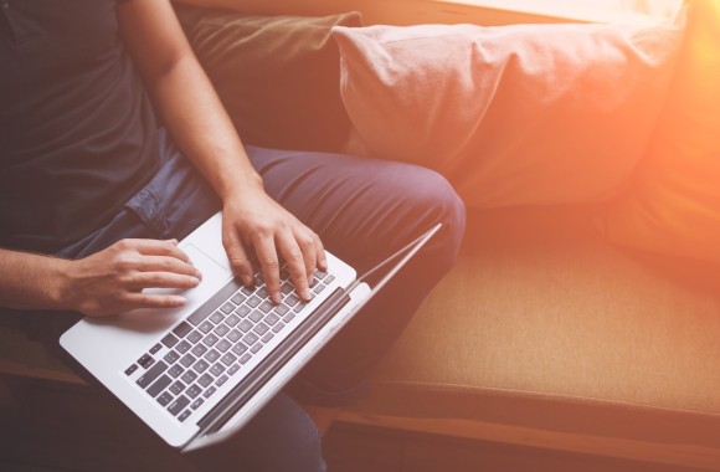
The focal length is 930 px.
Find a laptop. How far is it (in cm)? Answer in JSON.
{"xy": [220, 343], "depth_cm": 106.2}
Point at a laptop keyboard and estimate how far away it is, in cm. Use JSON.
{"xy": [216, 344], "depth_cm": 106.0}
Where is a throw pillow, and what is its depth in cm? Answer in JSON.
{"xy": [510, 104], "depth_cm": 118.9}
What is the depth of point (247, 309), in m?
1.087
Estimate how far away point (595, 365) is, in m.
1.219
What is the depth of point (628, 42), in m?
1.180
